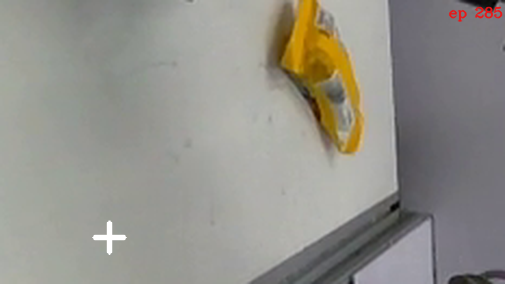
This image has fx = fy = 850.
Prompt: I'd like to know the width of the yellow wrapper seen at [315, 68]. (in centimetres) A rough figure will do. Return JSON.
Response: {"result_cm": 4}

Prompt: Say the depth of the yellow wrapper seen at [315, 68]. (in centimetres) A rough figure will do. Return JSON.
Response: {"result_cm": 60}

